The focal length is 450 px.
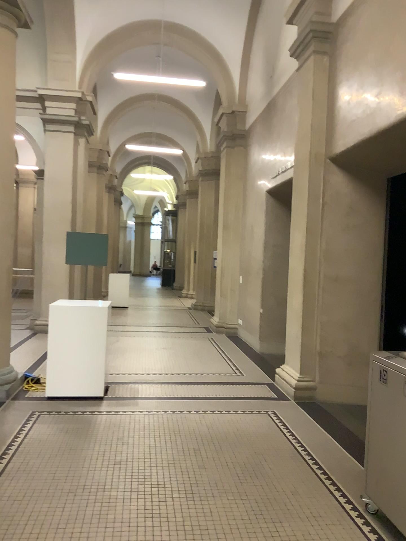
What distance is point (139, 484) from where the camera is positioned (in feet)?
9.98

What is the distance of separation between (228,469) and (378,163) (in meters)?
3.22

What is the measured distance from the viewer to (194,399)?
4.88 m

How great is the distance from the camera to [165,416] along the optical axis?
435 cm

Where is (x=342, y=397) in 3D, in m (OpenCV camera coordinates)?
(1.55, 1.47, 4.98)

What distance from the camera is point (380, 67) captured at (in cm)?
395

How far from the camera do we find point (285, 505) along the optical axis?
2.88 m

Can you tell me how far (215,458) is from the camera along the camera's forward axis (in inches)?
137

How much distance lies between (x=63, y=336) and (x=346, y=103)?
3837mm

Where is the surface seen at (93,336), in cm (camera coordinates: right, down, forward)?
(-117, 77, 483)

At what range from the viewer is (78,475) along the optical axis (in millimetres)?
3119

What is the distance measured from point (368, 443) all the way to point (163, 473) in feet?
4.65

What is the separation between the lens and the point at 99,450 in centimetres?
353

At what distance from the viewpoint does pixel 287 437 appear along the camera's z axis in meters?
3.94

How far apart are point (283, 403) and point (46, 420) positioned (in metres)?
2.41

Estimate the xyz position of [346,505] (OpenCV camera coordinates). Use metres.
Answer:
(0.92, 1.53, 2.88)
